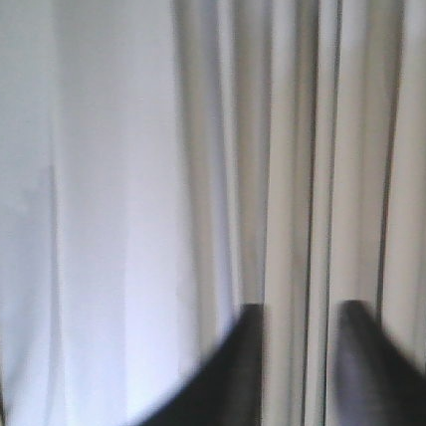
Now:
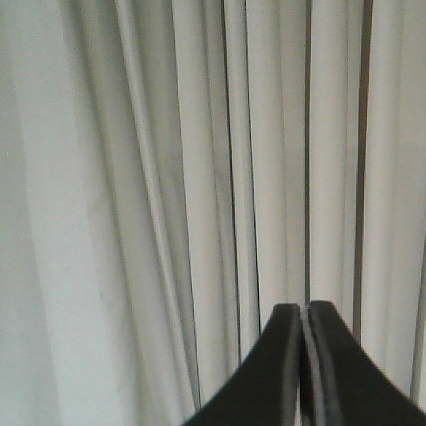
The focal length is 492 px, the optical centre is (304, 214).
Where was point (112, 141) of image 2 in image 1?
[205, 224]
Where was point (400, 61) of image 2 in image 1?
out of view
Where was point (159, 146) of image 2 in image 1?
[245, 231]
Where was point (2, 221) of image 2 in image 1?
[100, 288]
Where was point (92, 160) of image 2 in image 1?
[185, 241]
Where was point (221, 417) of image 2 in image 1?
on the gripper
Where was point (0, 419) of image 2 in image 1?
out of view
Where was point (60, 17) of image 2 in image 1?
[176, 116]
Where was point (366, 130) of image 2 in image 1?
out of view
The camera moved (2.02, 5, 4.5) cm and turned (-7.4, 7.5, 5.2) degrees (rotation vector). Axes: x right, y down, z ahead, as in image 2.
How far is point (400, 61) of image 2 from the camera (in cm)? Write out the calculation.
In image 1: out of view, so can't triangulate
Estimated depth ≈ 88.3 cm
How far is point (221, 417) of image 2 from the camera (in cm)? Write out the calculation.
In image 1: it moves with the camera, so can't triangulate
Estimated depth ≈ 7.0 cm
